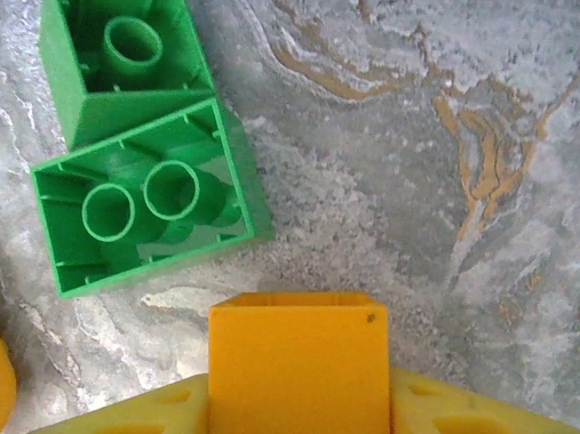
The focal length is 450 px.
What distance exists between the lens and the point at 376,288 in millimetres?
109

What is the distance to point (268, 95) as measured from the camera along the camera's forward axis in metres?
0.118

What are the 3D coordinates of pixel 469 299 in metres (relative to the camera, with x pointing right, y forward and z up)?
(0.042, 0.104, -0.020)

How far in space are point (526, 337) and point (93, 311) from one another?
0.111 meters

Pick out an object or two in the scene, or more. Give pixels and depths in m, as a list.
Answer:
- orange brick (301, 338): 0.077 m

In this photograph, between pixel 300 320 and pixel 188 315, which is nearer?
pixel 300 320

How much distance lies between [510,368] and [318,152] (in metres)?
0.069

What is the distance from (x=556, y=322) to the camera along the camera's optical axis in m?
0.100

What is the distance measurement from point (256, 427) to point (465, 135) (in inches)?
3.16

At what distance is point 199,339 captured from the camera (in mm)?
117

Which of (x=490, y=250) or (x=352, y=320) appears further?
(x=490, y=250)

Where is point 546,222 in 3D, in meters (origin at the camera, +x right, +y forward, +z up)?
(0.059, 0.102, -0.001)

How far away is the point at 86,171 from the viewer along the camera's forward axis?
109 mm

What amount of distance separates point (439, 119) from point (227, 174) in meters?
0.055

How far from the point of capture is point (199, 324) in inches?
4.61

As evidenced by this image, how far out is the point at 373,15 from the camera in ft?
0.375

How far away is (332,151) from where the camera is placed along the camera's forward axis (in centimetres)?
11.4

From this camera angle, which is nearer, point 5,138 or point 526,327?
point 526,327
